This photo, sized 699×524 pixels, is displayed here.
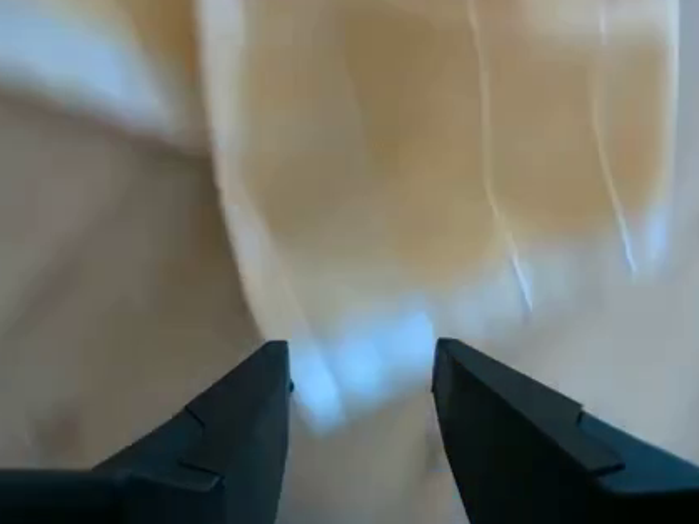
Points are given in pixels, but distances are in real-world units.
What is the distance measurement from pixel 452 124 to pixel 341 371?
8.6 cm

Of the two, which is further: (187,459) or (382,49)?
(382,49)

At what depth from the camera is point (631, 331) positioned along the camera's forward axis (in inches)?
8.00

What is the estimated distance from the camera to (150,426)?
0.15 meters

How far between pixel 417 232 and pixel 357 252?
0.068 ft

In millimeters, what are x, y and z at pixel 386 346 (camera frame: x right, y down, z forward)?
(11, 27, 175)

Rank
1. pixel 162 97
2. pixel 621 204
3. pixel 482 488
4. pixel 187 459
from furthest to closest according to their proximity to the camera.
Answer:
1. pixel 621 204
2. pixel 162 97
3. pixel 482 488
4. pixel 187 459

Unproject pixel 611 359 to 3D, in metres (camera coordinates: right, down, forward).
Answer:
(0.093, 0.035, 0.202)

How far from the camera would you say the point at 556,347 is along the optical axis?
0.638 feet

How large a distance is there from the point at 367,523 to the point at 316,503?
20 millimetres

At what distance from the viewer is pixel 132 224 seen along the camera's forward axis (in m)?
0.15

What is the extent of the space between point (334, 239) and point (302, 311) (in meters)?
0.02

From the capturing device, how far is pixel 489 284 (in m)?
0.18

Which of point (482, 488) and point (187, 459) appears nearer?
point (187, 459)

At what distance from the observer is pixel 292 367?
0.17 m

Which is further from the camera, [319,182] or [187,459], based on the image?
[319,182]

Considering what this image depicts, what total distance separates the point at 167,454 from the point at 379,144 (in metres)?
0.13

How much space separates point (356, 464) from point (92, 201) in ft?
0.38

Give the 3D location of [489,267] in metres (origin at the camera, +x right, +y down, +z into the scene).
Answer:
(0.046, 0.002, 0.184)

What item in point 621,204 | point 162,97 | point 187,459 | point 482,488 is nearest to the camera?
point 187,459

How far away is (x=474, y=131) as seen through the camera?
178 mm

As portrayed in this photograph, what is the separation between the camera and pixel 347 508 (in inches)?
6.94

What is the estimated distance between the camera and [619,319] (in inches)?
7.92
